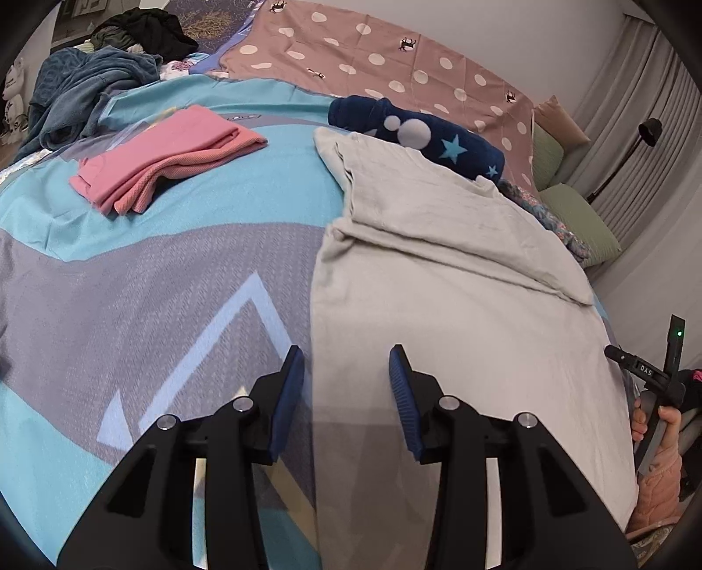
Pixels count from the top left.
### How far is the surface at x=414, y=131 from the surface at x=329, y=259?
39.4 centimetres

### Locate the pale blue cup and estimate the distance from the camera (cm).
Not in frame

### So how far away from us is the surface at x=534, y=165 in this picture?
111.5 centimetres

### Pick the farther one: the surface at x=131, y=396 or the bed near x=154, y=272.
The bed near x=154, y=272

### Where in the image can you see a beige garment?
x=439, y=281

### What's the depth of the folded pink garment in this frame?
21.8 centimetres

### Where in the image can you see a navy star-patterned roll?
x=417, y=136

